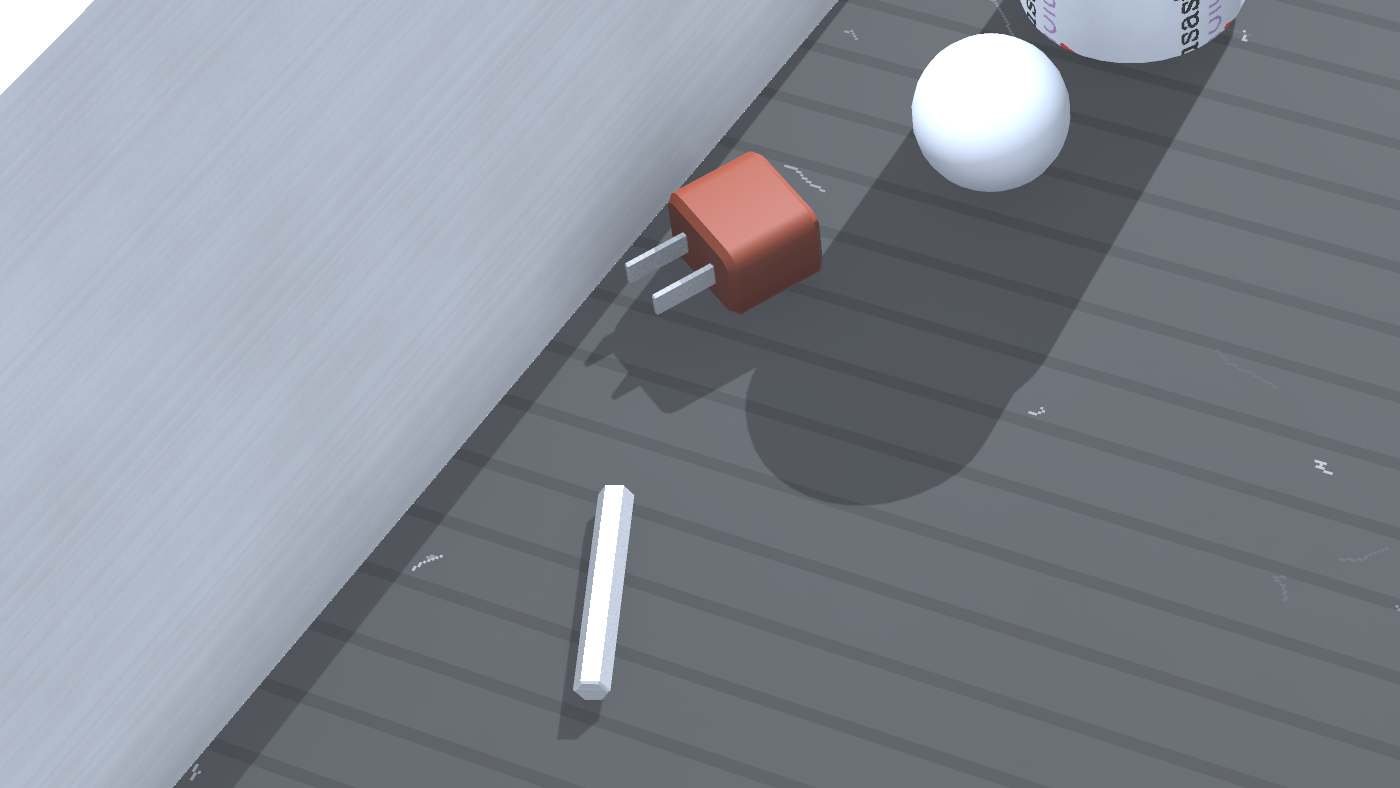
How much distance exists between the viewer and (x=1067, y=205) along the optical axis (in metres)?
0.999

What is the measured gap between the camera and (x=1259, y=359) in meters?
0.963

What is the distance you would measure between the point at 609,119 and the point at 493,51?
2.68 inches

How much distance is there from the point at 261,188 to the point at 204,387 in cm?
4.6

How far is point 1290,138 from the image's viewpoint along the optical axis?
1007mm

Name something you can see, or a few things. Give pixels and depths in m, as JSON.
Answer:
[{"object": "charger", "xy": [736, 237], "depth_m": 0.971}]

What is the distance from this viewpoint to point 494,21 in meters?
0.899

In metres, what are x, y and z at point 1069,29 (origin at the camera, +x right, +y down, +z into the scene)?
(0.095, -0.094, 1.018)

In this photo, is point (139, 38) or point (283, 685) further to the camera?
point (283, 685)

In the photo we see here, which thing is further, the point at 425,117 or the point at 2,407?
the point at 425,117

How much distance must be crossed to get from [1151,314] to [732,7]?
0.432 ft

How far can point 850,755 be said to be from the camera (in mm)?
902

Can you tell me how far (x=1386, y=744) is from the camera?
891 mm

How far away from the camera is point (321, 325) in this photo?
0.887m

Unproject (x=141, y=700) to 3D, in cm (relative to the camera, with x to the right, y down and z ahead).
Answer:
(-12.5, 6.9, 88.4)

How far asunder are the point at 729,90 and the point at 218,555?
0.207 m

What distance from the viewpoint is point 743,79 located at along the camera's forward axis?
102.1cm

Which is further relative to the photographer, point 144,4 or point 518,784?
point 518,784
